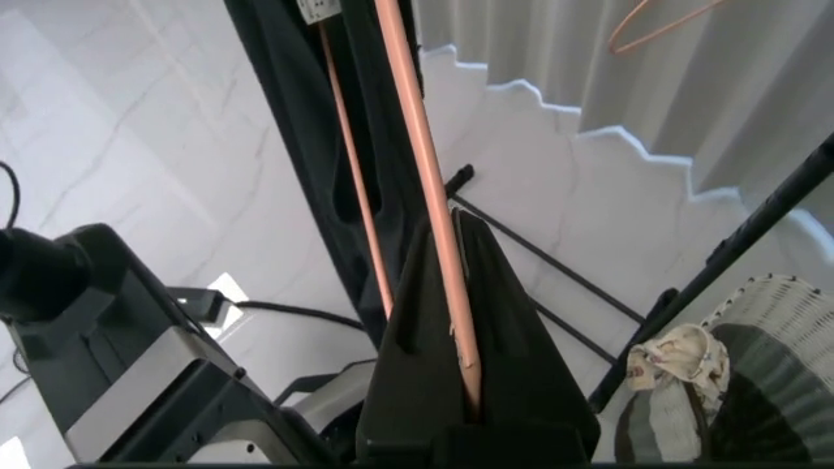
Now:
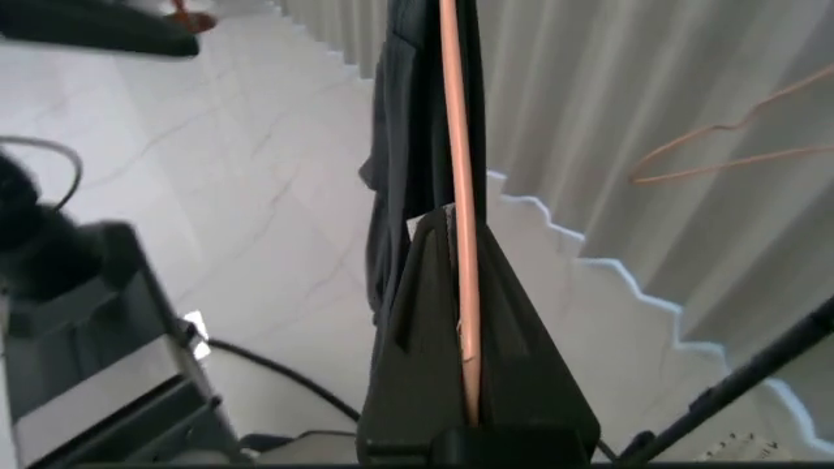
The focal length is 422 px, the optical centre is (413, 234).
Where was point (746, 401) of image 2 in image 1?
[766, 238]
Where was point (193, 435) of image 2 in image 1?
[227, 410]
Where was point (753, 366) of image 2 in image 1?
[766, 211]
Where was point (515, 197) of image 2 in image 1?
[502, 85]
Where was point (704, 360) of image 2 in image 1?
[720, 205]
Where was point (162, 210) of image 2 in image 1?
[153, 189]
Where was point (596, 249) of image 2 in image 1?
[595, 121]
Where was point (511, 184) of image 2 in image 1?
[494, 73]
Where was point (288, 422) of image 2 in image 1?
[331, 359]
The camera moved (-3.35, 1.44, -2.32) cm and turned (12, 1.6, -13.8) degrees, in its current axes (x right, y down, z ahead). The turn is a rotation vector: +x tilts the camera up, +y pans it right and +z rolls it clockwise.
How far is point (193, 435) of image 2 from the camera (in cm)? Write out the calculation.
Match in image 1: (227, 410)
Lens distortion: small
Without the rotation = (227, 410) rotated by (-12, -1.6, 13.8) degrees = (139, 468)
Parallax in x = 139 - 193 = -54 px
Pixels from centre = 139 - 413 = -274 px
Depth = (focal length * move right - pixels from centre * move ahead) / parallax = (422 * (-3.35) - (-274) * (-2.32)) / (-54) = (-1413.7 - 635.68) / (-54) = -2049.38 / (-54) = 38.0 cm
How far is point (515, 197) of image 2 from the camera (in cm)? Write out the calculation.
Match in image 1: (502, 85)
Lens distortion: small
Without the rotation = (502, 85) rotated by (-12, -1.6, 13.8) degrees = (507, 201)
Parallax in x = 507 - 515 = -8 px, too small to triangulate
Estimated depth ≈ 175.9 cm
